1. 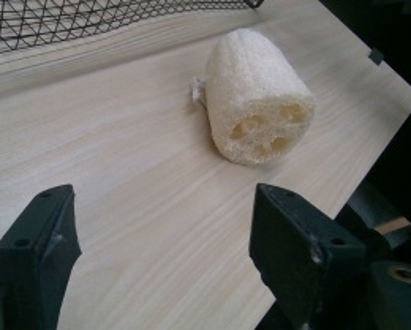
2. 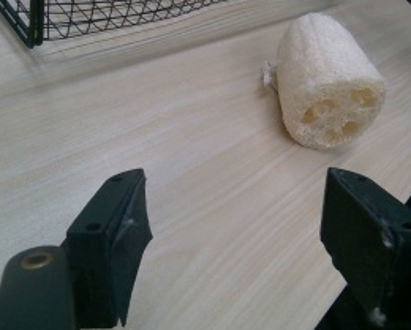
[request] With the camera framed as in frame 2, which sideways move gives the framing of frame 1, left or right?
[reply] right
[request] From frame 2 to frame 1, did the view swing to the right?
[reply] yes
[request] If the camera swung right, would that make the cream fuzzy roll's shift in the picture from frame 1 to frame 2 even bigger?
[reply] no
